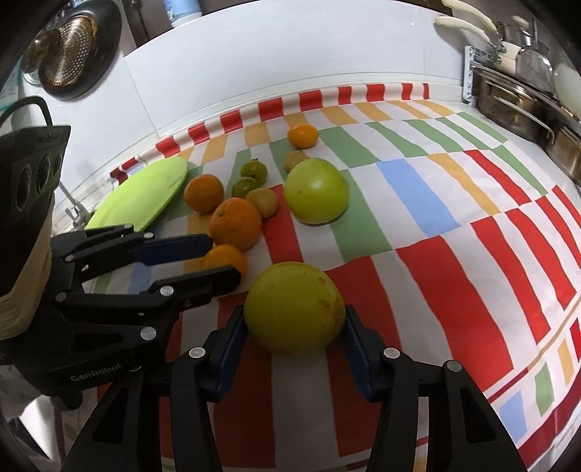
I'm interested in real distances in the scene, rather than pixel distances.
Prompt: What's the spatial distance between pixel 350,261 and pixel 212,135? No need to be exact. Reply in plain English.
Response: It comes to 36 cm.

Prompt: distance camera pixel 357,158
No need to be exact. Reply in plain English.
Response: Estimated at 23 cm.

Prompt: Looking at this photo, would you say pixel 388,293 is nearer to the camera than pixel 142,300? Reply YES or NO.
Response: NO

